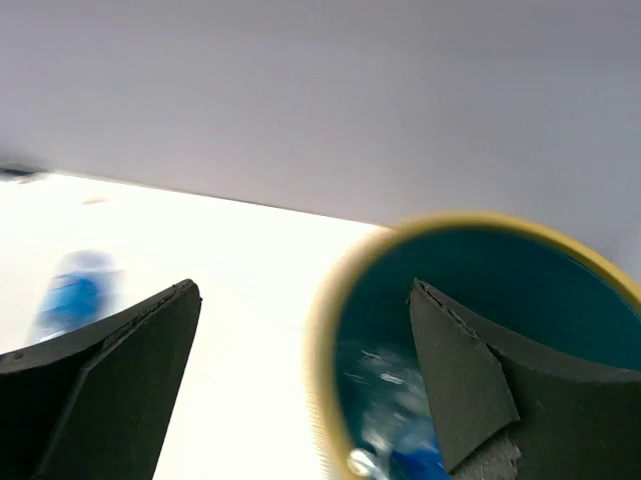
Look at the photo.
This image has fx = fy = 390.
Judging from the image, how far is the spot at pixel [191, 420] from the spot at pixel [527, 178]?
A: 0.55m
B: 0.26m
A
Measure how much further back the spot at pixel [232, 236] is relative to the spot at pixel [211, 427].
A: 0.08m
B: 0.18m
B
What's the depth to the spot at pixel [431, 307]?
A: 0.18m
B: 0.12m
B
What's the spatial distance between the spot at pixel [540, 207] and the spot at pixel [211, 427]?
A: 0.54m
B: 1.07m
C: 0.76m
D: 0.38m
A
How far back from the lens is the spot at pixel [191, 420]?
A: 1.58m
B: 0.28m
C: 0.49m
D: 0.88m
C
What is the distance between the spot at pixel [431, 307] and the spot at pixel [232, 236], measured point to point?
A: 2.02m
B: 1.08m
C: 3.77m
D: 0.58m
D
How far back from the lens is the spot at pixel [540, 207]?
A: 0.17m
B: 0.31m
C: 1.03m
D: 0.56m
D
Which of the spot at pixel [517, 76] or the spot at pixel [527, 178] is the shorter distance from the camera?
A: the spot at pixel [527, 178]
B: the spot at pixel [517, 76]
B
